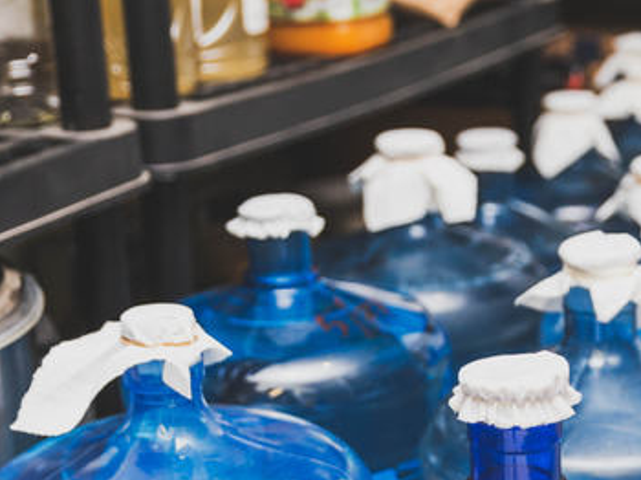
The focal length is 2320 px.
* **estimated 3D distance, the white fabric tied over bottle at x=112, y=361 to the food storage pantry shelf at x=341, y=88:** 0.76 m.
* **the white fabric tied over bottle at x=112, y=361 distance from lens:** 1.60 m.
* **camera-to-point x=519, y=403 distance:** 1.48 m.
* **depth of the food storage pantry shelf at x=341, y=88:** 2.30 m.
